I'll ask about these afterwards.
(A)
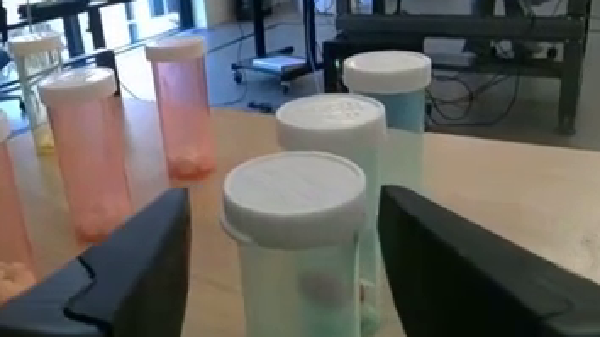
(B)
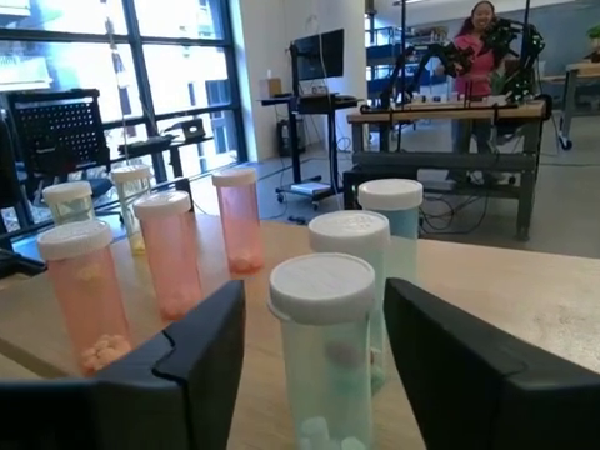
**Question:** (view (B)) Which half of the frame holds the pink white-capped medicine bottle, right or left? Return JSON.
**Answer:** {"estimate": "left"}

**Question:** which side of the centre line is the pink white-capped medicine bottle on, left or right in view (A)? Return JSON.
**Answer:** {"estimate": "left"}

